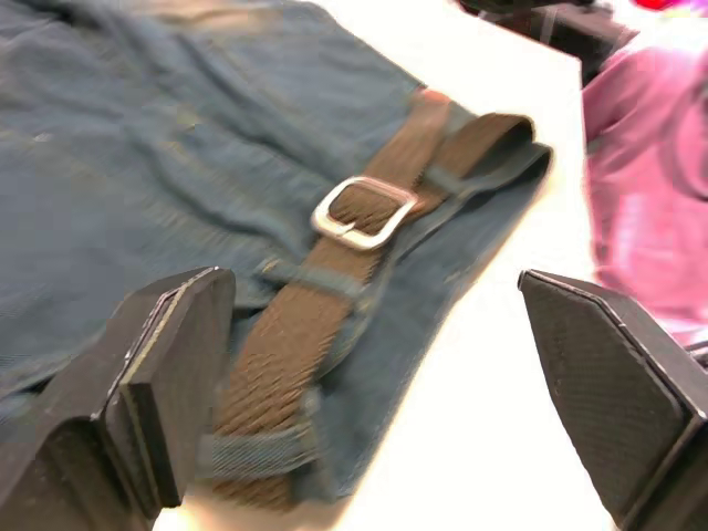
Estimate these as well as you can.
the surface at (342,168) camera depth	29.8 centimeters
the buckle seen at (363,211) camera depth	24.6 centimeters
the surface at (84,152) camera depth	25.7 centimeters
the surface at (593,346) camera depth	7.5 centimeters
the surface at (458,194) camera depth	29.7 centimeters
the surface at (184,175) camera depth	26.2 centimeters
